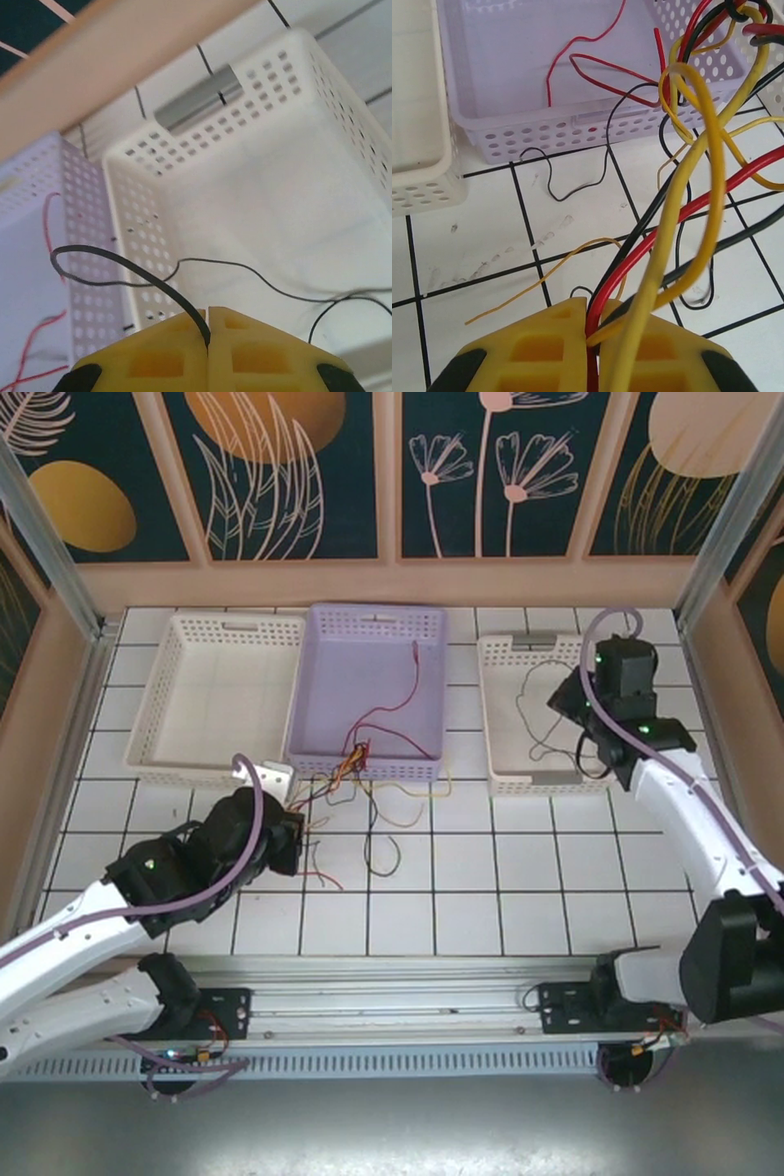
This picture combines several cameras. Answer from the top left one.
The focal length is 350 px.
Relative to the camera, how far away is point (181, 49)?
17.83 inches

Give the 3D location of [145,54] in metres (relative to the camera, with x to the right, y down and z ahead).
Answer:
(-0.065, -0.182, 0.451)

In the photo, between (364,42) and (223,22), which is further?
(223,22)

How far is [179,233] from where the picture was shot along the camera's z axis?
0.352m

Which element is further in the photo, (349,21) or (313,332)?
(349,21)

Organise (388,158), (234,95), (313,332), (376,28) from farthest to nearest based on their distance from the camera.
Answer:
(376,28) > (234,95) > (313,332) > (388,158)

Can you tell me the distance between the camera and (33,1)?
14.36 inches

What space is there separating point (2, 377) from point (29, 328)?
0.204 feet

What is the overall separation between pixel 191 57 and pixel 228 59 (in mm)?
57

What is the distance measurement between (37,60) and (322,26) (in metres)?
0.328

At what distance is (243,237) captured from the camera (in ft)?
1.051

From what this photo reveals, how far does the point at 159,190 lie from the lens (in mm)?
375

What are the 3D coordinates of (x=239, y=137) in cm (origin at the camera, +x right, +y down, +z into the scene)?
(4.4, -5.9, 35.0)

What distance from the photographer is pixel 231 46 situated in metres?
0.415

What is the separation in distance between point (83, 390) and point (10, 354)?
1.415ft

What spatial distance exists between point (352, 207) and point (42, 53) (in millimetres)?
381

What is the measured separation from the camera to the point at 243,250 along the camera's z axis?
0.316 meters

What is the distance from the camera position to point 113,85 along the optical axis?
474mm

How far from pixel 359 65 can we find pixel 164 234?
0.249 m

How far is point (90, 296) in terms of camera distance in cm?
31.8

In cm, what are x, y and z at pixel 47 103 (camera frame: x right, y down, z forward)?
(-20.0, -12.5, 46.9)

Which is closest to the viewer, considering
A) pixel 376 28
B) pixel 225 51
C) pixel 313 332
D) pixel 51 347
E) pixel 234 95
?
pixel 313 332
